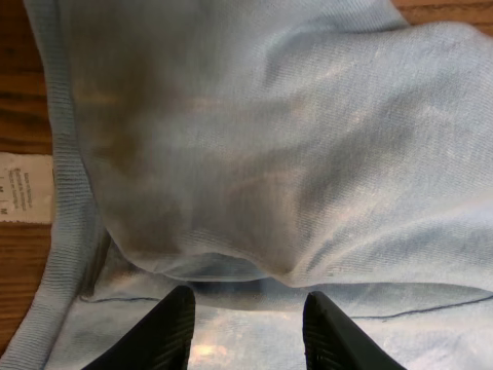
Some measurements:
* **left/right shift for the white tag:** left: 0.082 m
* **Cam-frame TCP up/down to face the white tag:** up
